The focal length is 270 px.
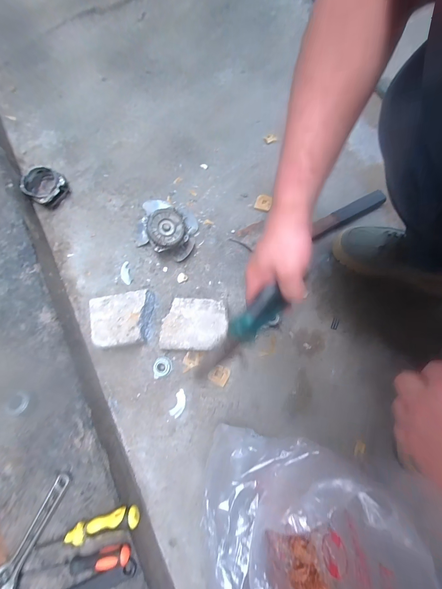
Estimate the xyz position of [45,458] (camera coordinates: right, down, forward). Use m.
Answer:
(-0.304, 0.283, 0.466)

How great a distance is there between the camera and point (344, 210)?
64.9 cm

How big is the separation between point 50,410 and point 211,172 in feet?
2.099

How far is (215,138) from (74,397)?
0.700 meters

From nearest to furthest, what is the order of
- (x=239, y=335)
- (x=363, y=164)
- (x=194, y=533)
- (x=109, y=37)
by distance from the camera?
1. (x=239, y=335)
2. (x=194, y=533)
3. (x=363, y=164)
4. (x=109, y=37)

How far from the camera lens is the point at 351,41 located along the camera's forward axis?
23.1 centimetres

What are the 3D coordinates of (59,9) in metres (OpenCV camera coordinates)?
(-0.516, -0.909, 0.859)

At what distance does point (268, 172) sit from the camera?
2.296 ft

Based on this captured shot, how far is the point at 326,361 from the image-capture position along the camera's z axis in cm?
57.2

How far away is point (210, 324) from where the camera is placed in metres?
0.555

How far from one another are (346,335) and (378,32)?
49.9 cm

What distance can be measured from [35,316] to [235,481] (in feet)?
1.534

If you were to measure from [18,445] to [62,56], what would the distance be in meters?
1.000

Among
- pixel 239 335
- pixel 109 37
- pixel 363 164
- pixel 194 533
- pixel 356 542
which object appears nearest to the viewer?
pixel 239 335

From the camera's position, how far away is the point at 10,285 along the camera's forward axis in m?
0.544

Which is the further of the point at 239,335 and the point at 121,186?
the point at 121,186

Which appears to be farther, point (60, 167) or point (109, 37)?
point (109, 37)

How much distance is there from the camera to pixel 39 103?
29.10 inches

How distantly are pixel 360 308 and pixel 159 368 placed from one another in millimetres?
460

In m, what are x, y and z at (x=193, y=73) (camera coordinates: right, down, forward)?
(-0.082, -0.650, 0.793)

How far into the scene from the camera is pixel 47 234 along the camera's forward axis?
66.4 centimetres

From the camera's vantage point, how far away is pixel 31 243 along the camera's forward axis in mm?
570
